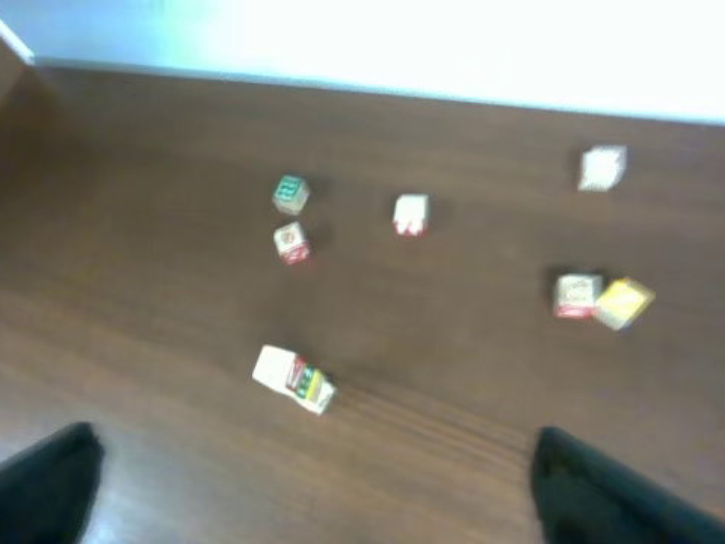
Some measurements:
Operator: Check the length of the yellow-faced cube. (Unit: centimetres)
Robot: 4.7 centimeters
